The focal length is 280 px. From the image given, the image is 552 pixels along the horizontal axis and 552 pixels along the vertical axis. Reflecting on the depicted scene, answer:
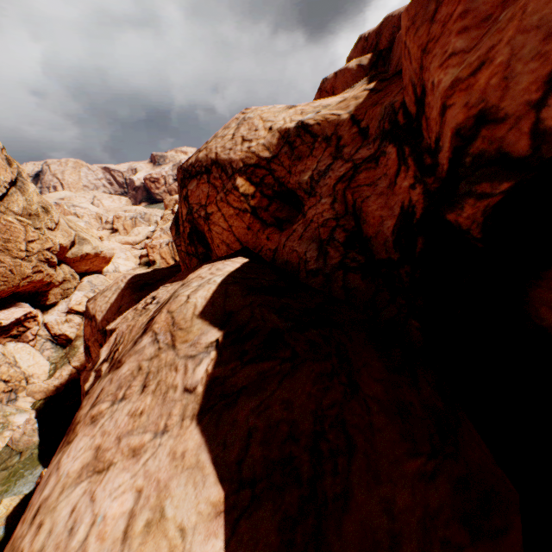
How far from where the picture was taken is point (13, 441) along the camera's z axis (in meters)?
25.5

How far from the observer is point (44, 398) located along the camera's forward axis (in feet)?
100

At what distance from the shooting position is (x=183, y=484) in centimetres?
453

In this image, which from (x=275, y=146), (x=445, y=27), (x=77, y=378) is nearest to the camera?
(x=445, y=27)

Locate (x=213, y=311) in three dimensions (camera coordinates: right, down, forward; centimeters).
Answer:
(-170, 97, 750)

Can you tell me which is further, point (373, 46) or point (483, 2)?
point (373, 46)

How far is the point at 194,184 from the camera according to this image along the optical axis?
44.6 feet

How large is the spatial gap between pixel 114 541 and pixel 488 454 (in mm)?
5760

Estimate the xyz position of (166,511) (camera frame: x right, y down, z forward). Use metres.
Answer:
(-1.71, 3.67, 4.29)

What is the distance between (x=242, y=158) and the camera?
37.6ft

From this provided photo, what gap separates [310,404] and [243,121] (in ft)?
42.2

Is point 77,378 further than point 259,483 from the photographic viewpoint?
Yes

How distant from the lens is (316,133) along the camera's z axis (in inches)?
397

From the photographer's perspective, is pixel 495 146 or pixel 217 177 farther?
pixel 217 177

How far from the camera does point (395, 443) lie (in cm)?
413

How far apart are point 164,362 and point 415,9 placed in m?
9.63

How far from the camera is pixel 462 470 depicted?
3.79 m

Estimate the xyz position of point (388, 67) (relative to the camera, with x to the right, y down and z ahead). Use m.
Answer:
(5.70, -10.55, 13.98)

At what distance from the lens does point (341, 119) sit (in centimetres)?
945

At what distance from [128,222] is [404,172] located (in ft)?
276

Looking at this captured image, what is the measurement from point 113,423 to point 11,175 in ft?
139

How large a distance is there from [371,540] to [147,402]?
4.95 m

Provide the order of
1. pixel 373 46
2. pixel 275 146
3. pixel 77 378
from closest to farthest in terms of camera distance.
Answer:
pixel 275 146 → pixel 373 46 → pixel 77 378
